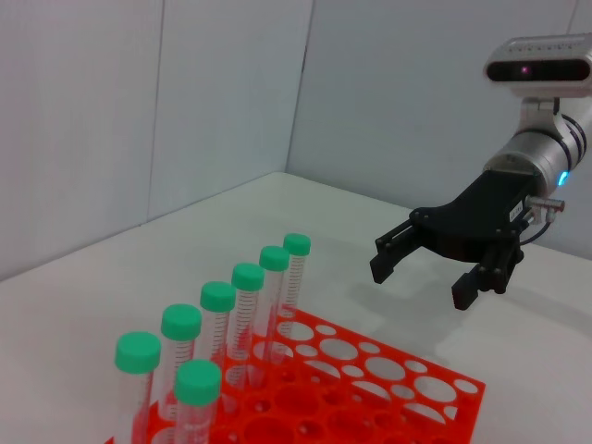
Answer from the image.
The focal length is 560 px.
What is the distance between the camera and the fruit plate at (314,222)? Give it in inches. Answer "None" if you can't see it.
None
Locate a pale wall and estimate the distance from the camera (inches). Answer "None" if you can't see it.
(185,111), 27.2 inches
